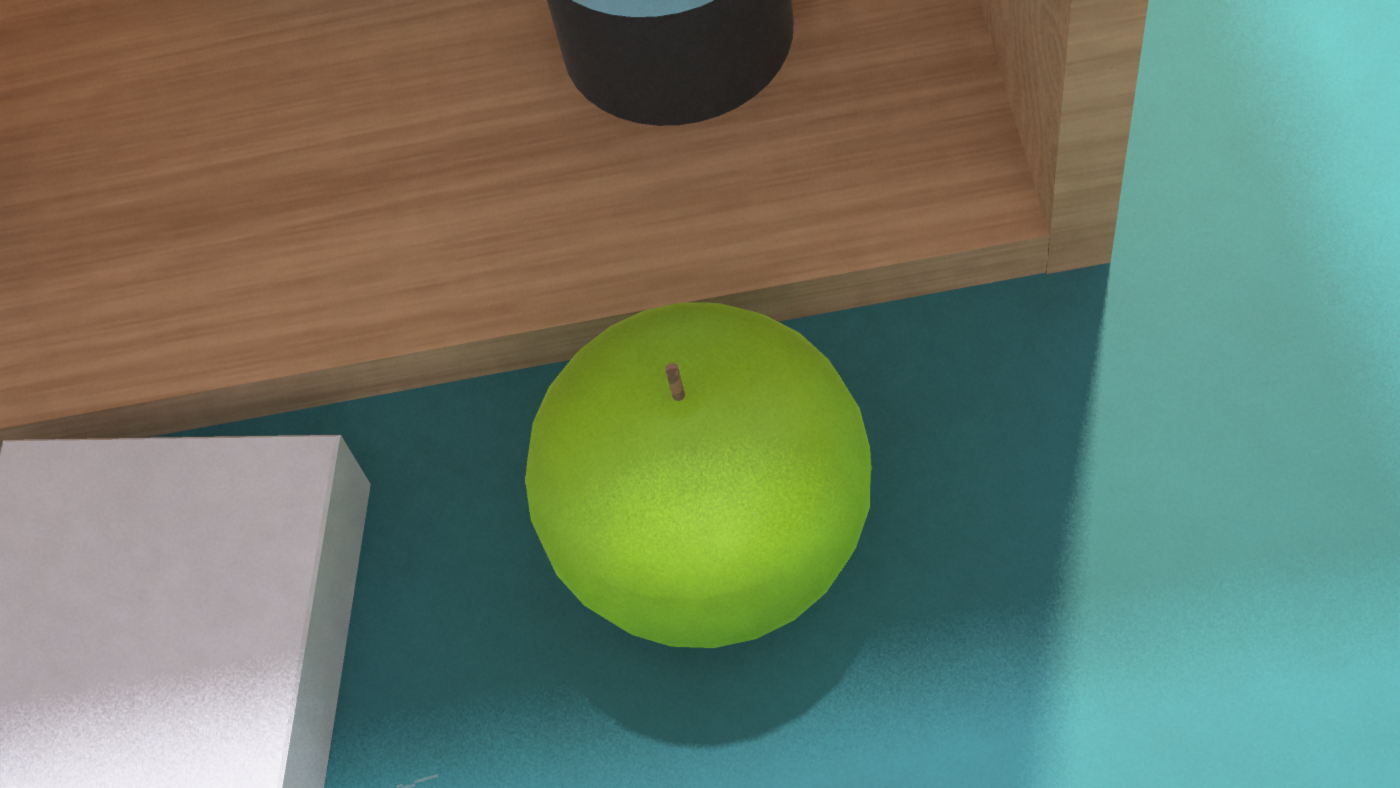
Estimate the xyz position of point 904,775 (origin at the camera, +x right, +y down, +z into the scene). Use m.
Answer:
(0.042, 0.079, 0.370)

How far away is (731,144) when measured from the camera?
438 mm

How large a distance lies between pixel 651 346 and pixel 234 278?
0.134 m

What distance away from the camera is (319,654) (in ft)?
1.252

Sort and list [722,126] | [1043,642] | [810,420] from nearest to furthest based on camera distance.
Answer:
[810,420], [1043,642], [722,126]

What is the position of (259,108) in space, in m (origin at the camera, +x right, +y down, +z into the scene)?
(-0.114, -0.074, 0.462)

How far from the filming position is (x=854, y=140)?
434mm

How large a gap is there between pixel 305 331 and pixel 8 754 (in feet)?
0.382

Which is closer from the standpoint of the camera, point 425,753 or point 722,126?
point 425,753

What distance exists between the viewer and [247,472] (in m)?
0.395

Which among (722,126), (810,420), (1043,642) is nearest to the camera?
(810,420)

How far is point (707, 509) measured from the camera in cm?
33.9

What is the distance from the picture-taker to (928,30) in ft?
1.472

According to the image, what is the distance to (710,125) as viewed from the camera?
442 millimetres

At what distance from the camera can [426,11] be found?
18.58 inches

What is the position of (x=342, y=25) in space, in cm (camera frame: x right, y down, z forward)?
(-9.5, -9.8, 47.3)

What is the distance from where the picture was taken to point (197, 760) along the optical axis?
1.189 feet

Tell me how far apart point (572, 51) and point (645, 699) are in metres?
0.159

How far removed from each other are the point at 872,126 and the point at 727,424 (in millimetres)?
123

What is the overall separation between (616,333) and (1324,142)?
192 millimetres

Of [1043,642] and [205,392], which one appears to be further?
[205,392]

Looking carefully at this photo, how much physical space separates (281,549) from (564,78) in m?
0.145

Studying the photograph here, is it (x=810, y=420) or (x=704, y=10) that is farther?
(x=704, y=10)
